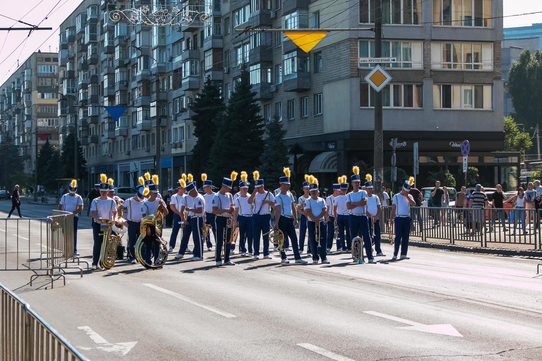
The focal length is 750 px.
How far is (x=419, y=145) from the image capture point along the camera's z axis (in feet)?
150

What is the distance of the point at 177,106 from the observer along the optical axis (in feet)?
225

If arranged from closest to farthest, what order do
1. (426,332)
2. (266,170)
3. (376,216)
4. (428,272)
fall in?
(426,332) → (428,272) → (376,216) → (266,170)

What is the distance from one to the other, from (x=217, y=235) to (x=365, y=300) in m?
5.59

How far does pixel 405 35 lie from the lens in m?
45.1

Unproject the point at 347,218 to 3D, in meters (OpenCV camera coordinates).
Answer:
(1.87, 0.92, 18.25)

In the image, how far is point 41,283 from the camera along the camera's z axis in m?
13.1

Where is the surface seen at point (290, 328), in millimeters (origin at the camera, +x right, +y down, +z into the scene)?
(226, 1695, 8562)

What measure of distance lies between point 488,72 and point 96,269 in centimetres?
3692

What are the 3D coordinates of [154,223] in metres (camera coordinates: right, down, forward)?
(-2.38, 0.88, 15.23)

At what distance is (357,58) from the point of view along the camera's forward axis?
145ft

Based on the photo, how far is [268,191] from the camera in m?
17.2

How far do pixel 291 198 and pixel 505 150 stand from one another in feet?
166

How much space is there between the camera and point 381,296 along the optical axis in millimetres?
11039

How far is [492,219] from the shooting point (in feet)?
66.2

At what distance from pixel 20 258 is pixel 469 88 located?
119ft

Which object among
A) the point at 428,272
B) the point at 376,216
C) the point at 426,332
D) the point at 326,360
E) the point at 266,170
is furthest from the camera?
the point at 266,170

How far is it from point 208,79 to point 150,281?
134 ft

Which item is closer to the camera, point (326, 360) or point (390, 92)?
point (326, 360)

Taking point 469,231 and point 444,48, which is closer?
point 469,231

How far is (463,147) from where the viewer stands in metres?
25.8

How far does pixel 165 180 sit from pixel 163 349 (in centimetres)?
6510
